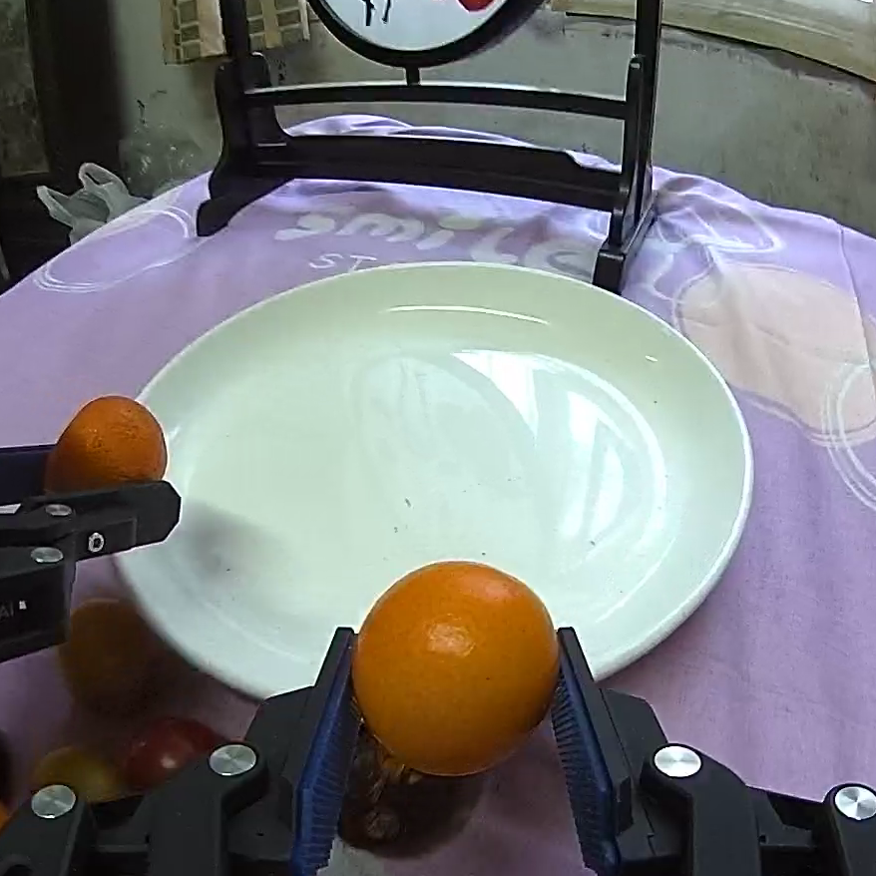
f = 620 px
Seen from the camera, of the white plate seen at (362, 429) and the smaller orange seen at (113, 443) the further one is the white plate.
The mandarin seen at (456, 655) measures 3 cm across.
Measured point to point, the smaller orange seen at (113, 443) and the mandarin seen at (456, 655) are 13 cm apart.
